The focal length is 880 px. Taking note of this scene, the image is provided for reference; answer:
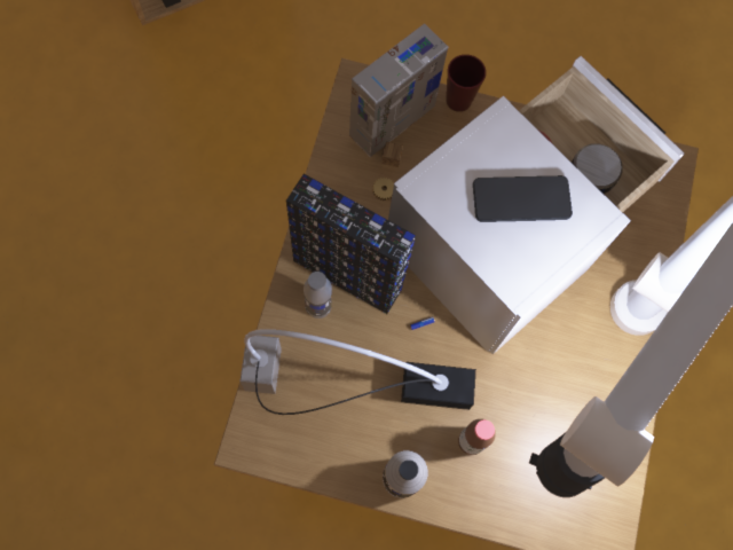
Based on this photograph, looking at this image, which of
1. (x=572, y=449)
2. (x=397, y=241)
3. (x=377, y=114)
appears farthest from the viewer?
(x=377, y=114)

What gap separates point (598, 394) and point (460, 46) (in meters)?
1.588

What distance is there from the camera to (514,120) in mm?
1431

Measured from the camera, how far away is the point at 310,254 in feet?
4.956

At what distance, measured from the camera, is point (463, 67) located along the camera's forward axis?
65.38 inches

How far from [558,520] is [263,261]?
1.335 m

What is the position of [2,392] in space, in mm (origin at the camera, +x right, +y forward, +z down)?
(-1004, 2425, 324)

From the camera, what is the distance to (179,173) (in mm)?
2648

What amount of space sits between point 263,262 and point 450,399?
1.200 meters

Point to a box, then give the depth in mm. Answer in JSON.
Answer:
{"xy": [348, 243], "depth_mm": 1351}

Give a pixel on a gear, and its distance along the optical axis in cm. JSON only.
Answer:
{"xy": [379, 188], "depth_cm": 164.7}

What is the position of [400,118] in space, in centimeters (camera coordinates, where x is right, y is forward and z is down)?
(6.3, 162.6, -28.9)

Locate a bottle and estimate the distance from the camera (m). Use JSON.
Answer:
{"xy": [404, 474], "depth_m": 1.357}

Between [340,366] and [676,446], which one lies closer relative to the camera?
[340,366]

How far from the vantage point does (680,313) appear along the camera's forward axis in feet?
3.412

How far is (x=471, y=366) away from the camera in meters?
1.558

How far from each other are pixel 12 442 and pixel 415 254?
1.437m

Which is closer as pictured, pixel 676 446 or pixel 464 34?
pixel 676 446

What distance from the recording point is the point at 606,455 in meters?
1.018

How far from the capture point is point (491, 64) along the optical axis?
280.6cm
